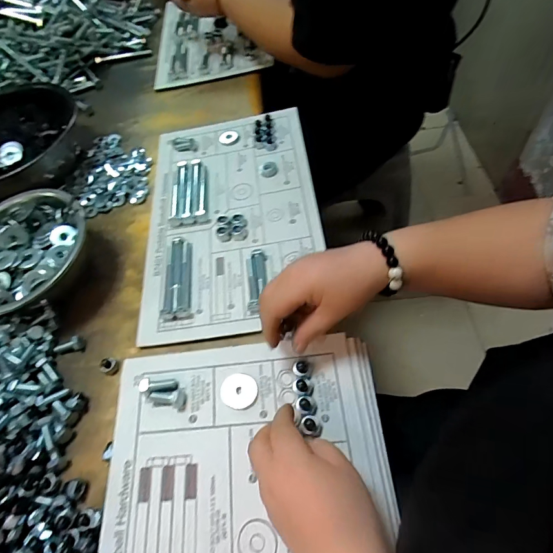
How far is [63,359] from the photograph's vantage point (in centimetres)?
41.3

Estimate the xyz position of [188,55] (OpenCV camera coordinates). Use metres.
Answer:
(-0.177, -0.438, 0.759)

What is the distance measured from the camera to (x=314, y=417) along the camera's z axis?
329 mm

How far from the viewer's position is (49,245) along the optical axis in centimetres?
44.3

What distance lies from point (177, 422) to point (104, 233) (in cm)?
30.5

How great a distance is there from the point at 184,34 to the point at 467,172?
4.003 feet

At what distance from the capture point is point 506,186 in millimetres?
1419

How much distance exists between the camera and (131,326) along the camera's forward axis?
0.426 meters

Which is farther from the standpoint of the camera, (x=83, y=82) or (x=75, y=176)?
(x=83, y=82)

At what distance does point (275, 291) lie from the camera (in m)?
0.305

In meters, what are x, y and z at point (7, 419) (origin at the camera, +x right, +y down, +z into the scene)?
(-0.263, 0.139, 0.345)

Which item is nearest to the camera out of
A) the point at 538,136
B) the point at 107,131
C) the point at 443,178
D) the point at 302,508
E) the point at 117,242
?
the point at 302,508

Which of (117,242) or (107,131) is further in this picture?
(107,131)

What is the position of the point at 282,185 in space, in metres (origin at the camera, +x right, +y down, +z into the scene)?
(0.007, -0.124, 0.525)

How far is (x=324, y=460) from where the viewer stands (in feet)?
0.820

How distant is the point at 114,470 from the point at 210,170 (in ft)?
1.345

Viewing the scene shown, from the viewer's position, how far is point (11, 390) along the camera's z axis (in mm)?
367

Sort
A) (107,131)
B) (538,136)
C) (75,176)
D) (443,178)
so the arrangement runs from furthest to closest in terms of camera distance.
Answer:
(443,178) > (538,136) > (107,131) > (75,176)

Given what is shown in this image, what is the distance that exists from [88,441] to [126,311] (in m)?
0.146

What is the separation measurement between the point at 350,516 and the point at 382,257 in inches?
7.27

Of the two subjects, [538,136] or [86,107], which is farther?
[538,136]

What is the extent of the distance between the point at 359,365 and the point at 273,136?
380mm

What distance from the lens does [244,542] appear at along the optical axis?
0.931ft
